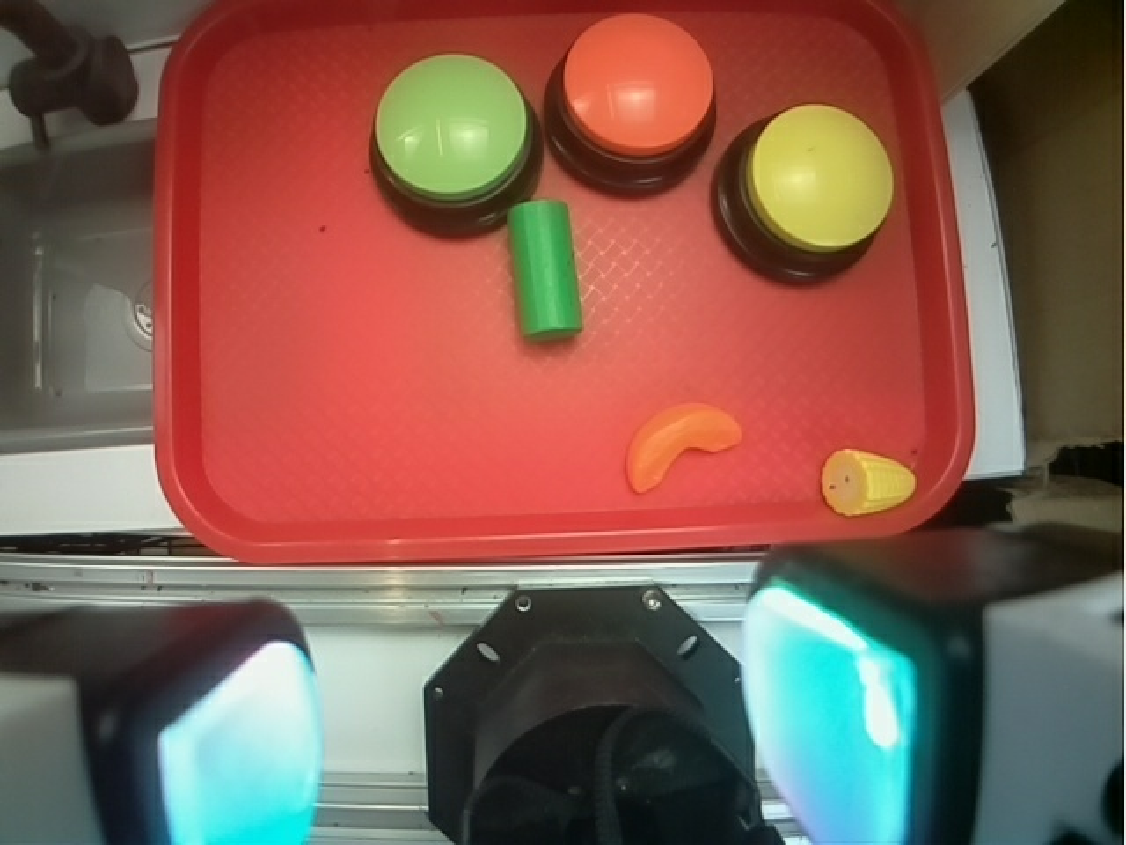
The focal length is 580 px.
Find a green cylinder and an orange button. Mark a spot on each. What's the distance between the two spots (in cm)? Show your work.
Green cylinder: at (546, 268), depth ~ 27.0 cm
Orange button: at (637, 88), depth ~ 26.5 cm
Gap across the image ~ 9.5 cm
Depth gap = 27.0 - 26.5 = 0.5 cm
Distance = sqrt(gap across the image**2 + depth gap**2) = sqrt(9.5**2 + 0.5**2) = 9.5 cm
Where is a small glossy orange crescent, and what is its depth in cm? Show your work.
Location: (678, 444)
Edges: (625, 467), (726, 414)
Span in the image = sqrt((726 - 625)**2 + (467 - 414)**2) = 114 px
True span ~ 5.7 cm
Distance from the camera = focal length * true span / span in the image = 580 * 5.7 / 114 = 29.0 cm
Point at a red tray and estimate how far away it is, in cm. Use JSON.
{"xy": [352, 423], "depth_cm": 29.1}
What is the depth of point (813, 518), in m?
0.28
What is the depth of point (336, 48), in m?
0.30
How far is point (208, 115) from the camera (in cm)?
29.4
